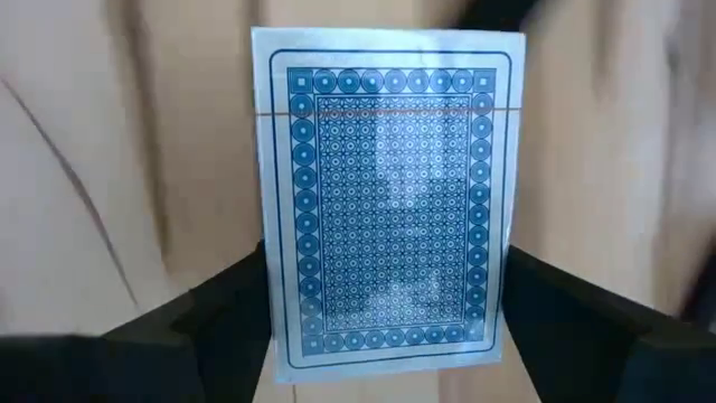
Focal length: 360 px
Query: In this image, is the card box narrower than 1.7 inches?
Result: No
